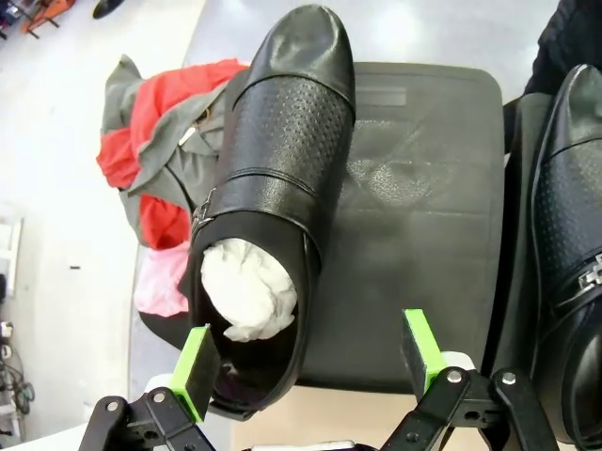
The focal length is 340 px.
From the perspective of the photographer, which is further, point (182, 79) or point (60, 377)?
point (60, 377)

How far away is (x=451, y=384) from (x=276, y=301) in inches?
5.04

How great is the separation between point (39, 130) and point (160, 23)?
45.04 inches

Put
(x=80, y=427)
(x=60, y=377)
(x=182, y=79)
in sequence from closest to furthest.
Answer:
(x=182, y=79) → (x=80, y=427) → (x=60, y=377)

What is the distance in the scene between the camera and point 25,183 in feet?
5.747

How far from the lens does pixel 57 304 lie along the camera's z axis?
1516 mm

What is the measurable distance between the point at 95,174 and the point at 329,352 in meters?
1.803

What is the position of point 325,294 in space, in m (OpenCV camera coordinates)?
(0.017, 0.048, 0.257)

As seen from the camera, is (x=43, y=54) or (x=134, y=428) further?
(x=43, y=54)

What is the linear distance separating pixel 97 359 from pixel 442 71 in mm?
1796

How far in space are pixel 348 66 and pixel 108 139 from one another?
0.617 m

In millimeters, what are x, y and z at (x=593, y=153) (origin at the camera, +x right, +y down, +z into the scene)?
(190, -51, 160)

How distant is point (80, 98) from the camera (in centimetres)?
175.0

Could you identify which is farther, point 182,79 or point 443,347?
point 182,79

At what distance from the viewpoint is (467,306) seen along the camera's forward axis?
231 millimetres

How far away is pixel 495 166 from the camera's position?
0.715 feet

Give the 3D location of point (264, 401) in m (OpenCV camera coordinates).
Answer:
(-0.022, 0.096, 0.175)

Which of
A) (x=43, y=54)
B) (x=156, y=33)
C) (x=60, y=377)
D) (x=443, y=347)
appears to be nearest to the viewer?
(x=443, y=347)

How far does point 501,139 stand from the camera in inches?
8.42

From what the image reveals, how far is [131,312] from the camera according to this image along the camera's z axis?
4.574ft

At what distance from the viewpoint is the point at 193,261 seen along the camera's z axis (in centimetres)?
18.6

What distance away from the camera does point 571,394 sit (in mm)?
142

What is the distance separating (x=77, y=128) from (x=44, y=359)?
4.621 ft
